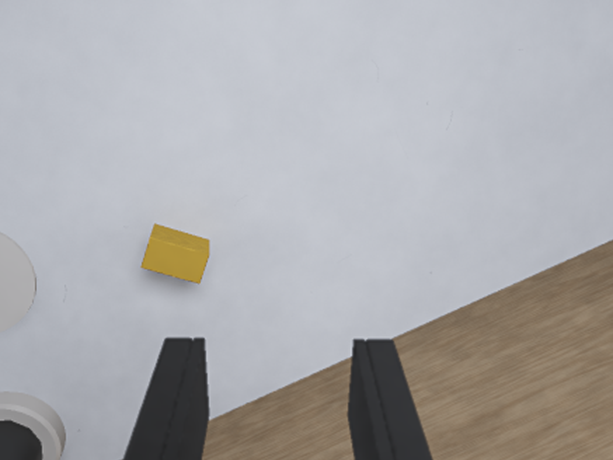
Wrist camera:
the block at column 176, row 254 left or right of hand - left
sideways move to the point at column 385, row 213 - right 9 centimetres
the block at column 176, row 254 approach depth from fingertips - 28 centimetres
